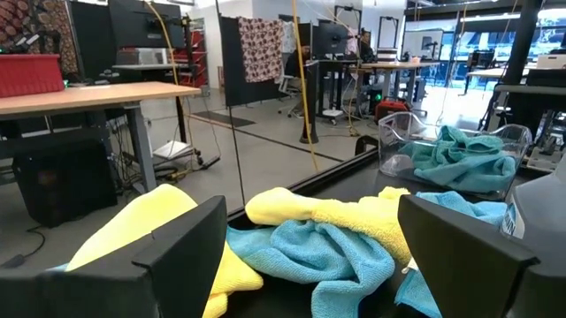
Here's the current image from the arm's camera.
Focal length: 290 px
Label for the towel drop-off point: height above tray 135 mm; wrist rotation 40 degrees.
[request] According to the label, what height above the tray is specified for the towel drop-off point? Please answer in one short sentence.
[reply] The specified height above the tray is 135 mm.
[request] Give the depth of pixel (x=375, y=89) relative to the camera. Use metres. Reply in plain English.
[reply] It's 4.32 metres away.
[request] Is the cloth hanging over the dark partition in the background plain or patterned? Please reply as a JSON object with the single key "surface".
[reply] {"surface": "patterned"}
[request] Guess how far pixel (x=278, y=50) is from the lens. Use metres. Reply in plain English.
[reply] 5.35 metres, roughly.
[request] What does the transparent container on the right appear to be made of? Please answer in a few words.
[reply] Clear plastic
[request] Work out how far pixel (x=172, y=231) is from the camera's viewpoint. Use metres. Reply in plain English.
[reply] Around 0.07 metres.
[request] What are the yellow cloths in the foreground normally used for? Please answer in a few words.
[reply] Wiping and cleaning surfaces
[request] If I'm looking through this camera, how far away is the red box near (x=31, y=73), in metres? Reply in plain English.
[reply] Somewhere near 1.58 metres.
